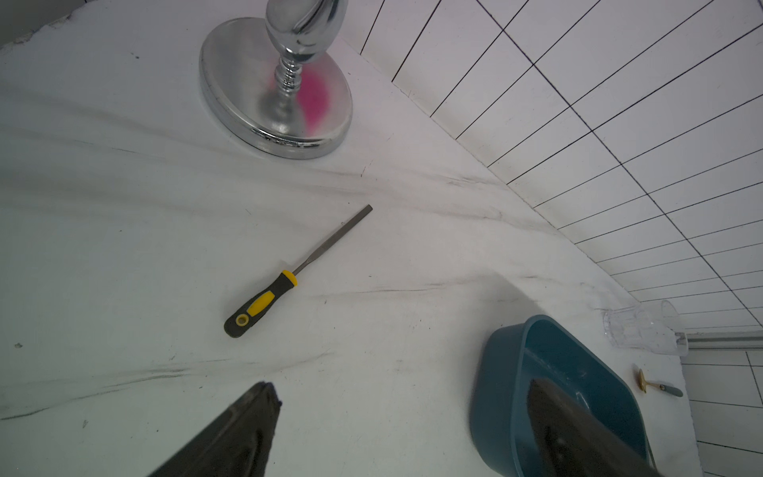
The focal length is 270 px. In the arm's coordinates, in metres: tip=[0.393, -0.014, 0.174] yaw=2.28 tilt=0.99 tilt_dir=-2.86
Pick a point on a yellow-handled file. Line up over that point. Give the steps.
Yellow-handled file: pixel (289, 280)
Spot straight below the gripper: (289, 372)
Error right in the image ≈ -0.012 m
Error up in the image ≈ 0.067 m
Image right, in the arm's axes = (cos(yaw), sin(yaw)) = (cos(2.28), sin(2.28)) = (-0.651, 0.759)
Image up, in the arm's axes = (-sin(yaw), cos(yaw)) = (-0.759, -0.651)
Move = error right * image right + error up * image up = -0.012 * (-0.651, 0.759) + 0.067 * (-0.759, -0.651) = (-0.043, -0.053) m
Target = tip + move = (0.393, -0.014) + (-0.043, -0.053) = (0.350, -0.067) m
Distance to move = sqrt((-0.043)^2 + (-0.053)^2) = 0.068 m
Already lined up (within 0.02 m)? 0.068 >= 0.02, so no
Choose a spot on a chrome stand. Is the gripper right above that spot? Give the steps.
Chrome stand: pixel (277, 86)
Spot straight below the gripper: (289, 372)
Error right in the image ≈ -0.051 m
Error up in the image ≈ 0.247 m
Image right, in the arm's axes = (cos(yaw), sin(yaw)) = (cos(2.28), sin(2.28)) = (-0.651, 0.759)
Image up, in the arm's axes = (-sin(yaw), cos(yaw)) = (-0.759, -0.651)
Move = error right * image right + error up * image up = -0.051 * (-0.651, 0.759) + 0.247 * (-0.759, -0.651) = (-0.154, -0.200) m
Target = tip + move = (0.393, -0.014) + (-0.154, -0.200) = (0.239, -0.214) m
Distance to move = sqrt((-0.154)^2 + (-0.200)^2) = 0.252 m
Lined up (within 0.02 m)? 0.252 >= 0.02, so no
